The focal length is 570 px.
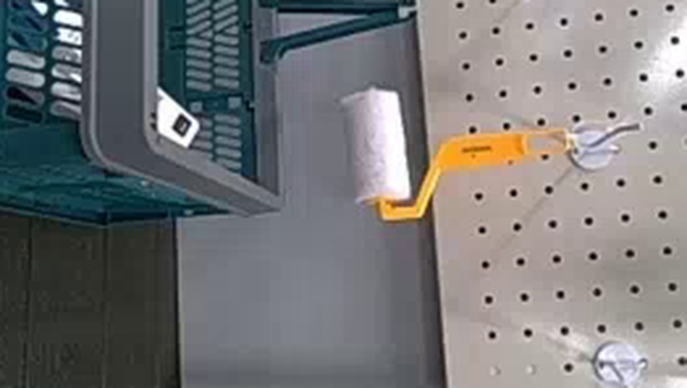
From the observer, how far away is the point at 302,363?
0.53m

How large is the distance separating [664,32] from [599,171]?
5.17 inches

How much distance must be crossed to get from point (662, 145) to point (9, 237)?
508 millimetres

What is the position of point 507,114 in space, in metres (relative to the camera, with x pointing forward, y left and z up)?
(0.483, -0.141, 0.069)

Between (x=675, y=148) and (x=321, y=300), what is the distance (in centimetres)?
33.2

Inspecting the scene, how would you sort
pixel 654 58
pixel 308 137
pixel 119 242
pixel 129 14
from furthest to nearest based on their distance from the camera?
pixel 308 137
pixel 119 242
pixel 654 58
pixel 129 14

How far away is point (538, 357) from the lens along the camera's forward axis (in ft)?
1.48

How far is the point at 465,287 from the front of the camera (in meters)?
0.47

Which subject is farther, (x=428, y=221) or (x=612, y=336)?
(x=428, y=221)

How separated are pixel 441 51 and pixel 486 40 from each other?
0.130 ft

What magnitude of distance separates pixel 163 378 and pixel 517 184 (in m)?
0.37

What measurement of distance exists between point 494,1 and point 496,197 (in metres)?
0.18

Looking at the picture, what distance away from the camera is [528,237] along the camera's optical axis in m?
0.47

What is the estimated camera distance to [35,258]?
17.14 inches

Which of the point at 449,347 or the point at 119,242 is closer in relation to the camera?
the point at 449,347

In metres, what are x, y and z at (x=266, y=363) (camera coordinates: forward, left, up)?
(0.533, 0.072, -0.159)

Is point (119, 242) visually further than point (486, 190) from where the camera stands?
Yes

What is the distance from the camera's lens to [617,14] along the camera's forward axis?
47.4 centimetres

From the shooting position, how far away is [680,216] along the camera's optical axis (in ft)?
1.45

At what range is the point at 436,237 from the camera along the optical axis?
18.94 inches

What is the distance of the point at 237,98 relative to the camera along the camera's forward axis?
17.67 inches

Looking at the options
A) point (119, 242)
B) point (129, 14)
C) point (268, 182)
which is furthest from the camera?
point (119, 242)

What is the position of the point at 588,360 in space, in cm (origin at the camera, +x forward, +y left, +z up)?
(44.3, -19.6, -13.4)
